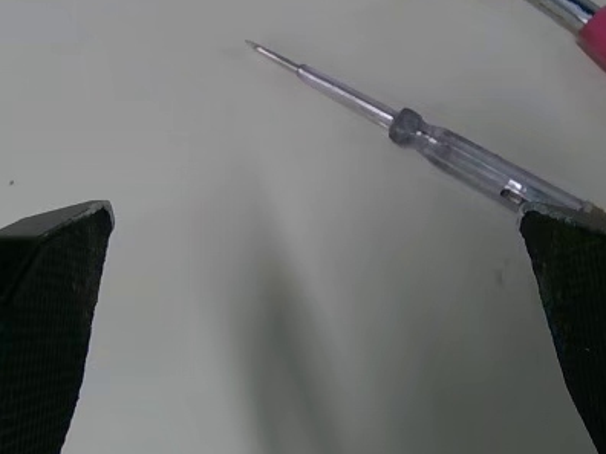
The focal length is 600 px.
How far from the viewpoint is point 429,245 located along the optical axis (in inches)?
7.18

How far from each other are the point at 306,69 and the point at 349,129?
0.027 metres

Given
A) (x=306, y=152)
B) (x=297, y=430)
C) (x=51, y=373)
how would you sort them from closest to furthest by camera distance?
(x=51, y=373) < (x=297, y=430) < (x=306, y=152)

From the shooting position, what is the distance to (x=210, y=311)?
176 mm

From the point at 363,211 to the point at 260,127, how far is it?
4.5cm

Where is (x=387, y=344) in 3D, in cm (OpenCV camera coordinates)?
(2.3, 3.2, 17.2)

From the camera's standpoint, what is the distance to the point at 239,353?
17.2 centimetres

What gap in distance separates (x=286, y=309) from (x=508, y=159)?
0.084 meters

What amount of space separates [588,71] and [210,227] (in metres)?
0.135

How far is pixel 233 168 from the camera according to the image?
0.636 feet

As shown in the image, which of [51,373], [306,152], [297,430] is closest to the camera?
[51,373]

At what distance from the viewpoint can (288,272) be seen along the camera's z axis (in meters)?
0.181

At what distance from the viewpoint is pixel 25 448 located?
6.7 centimetres

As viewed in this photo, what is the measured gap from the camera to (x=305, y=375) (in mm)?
170

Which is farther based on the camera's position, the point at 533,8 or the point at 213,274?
the point at 533,8

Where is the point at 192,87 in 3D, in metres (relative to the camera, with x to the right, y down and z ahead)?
(-0.039, -0.049, 0.206)

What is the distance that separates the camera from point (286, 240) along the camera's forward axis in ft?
0.606

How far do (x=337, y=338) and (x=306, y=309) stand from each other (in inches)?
0.47

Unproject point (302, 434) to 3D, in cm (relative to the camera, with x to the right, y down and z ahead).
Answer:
(-0.1, 5.5, 16.4)

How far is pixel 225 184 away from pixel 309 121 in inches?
1.40

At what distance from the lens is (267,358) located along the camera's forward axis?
0.172 m

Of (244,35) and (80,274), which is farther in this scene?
(244,35)

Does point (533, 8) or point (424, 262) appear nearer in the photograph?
point (424, 262)
